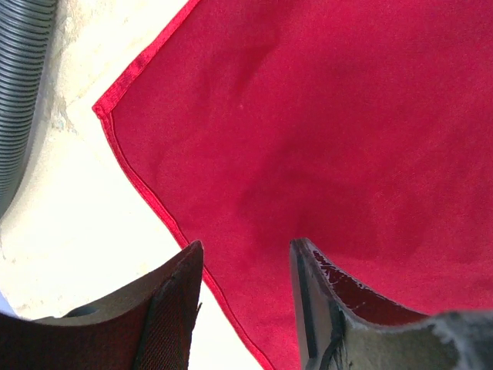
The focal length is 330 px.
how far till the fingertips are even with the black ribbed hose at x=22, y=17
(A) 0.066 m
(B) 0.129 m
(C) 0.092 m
C
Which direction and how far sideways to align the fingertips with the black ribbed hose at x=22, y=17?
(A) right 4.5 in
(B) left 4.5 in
B
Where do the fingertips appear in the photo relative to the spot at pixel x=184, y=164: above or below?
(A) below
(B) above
A
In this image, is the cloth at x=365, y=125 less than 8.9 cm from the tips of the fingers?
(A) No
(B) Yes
B
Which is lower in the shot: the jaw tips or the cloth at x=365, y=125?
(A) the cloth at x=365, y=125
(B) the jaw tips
B
